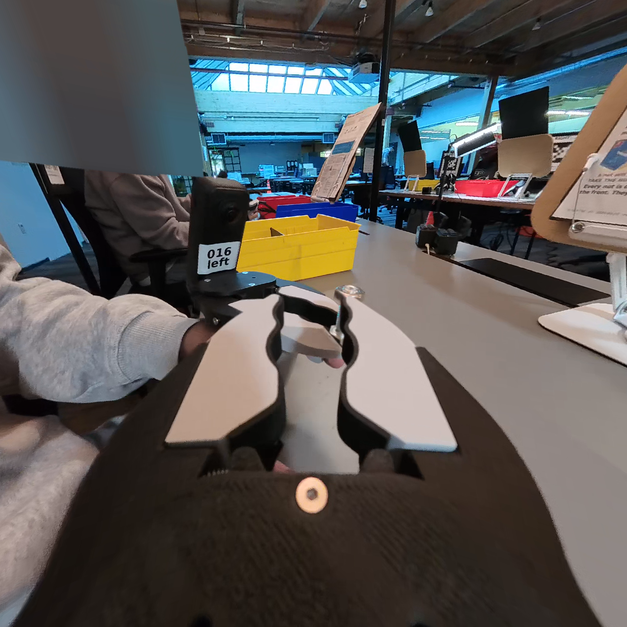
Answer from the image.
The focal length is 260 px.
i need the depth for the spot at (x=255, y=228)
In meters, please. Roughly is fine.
approximately 0.67 m
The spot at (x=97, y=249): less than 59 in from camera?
yes
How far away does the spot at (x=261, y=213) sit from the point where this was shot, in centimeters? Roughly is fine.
approximately 133 cm
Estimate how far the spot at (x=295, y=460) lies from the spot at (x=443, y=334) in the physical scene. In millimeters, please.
approximately 270 mm
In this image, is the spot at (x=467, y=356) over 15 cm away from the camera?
yes
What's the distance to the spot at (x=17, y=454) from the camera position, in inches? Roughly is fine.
approximately 9 in
